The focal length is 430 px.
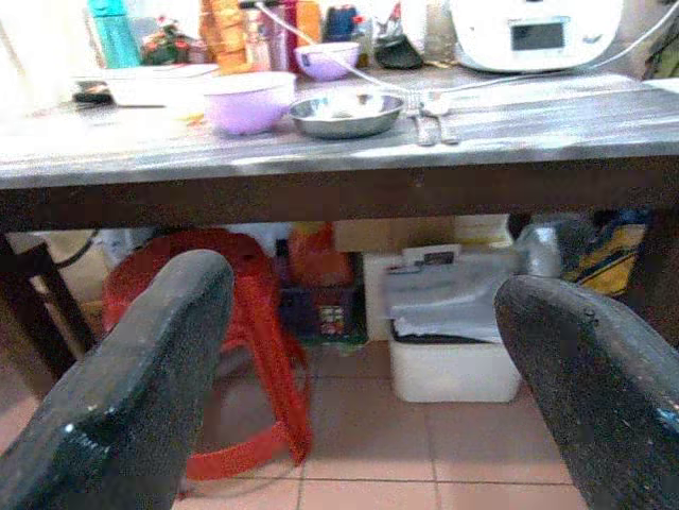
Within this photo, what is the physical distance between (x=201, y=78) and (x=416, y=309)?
0.64 metres

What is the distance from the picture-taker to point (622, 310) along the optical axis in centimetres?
7.6

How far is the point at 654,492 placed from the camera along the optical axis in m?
0.06

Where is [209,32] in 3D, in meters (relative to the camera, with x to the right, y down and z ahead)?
(-0.309, -0.516, 1.003)

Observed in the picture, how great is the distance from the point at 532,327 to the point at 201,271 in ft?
0.23

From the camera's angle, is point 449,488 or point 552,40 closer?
point 552,40

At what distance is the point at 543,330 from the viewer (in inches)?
3.40

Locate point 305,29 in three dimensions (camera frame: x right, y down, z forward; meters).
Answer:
(-0.088, -0.524, 1.004)

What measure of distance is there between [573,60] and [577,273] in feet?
1.74

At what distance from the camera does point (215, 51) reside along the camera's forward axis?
1020 millimetres

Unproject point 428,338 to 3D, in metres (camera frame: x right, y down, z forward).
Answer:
(0.187, 0.182, 0.955)

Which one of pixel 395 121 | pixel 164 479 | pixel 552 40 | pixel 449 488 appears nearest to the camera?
pixel 164 479

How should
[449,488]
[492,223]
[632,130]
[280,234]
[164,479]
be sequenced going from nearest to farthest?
[164,479], [632,130], [449,488], [492,223], [280,234]

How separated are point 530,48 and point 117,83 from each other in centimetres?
78.7

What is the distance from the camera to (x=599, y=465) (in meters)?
0.07

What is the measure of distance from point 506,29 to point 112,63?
0.82m

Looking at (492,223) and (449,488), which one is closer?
(449,488)

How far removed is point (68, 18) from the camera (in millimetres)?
1056

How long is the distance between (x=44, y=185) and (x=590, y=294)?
0.64 metres

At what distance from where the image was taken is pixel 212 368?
0.09m

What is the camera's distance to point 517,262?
1056 mm

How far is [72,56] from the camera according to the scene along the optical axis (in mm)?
1101

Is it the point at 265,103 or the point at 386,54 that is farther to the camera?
the point at 386,54
